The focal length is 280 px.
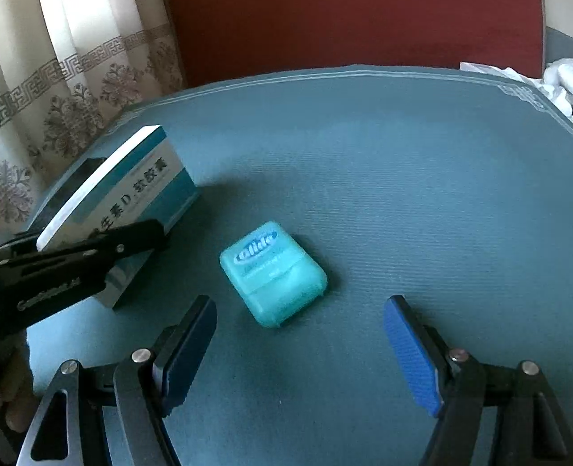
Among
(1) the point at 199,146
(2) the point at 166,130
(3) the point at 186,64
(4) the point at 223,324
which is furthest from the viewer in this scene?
(3) the point at 186,64

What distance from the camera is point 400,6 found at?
2.294ft

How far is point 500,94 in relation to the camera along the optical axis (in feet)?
0.789

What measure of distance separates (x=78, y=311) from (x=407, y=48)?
3.911 feet

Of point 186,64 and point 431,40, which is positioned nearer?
point 431,40

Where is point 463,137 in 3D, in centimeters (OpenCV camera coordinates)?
(15.0, -8.2, 18.9)

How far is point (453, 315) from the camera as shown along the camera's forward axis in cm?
10.5

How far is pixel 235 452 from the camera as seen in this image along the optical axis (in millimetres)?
86

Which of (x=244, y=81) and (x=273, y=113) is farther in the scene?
(x=244, y=81)

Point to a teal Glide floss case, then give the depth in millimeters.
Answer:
[273,273], 122 millimeters

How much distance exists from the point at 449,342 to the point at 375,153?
143 mm

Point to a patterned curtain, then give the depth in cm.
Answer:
(81, 92), 39.3 cm

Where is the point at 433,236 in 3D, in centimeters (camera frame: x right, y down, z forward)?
(8.0, 0.2, 13.6)

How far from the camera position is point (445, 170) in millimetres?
167

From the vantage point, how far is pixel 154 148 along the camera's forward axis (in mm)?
149

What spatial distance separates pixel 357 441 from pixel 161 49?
116.6 cm

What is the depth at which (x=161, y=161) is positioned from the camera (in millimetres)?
157

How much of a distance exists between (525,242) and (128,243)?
0.745ft

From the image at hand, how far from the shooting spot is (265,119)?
26.0 centimetres
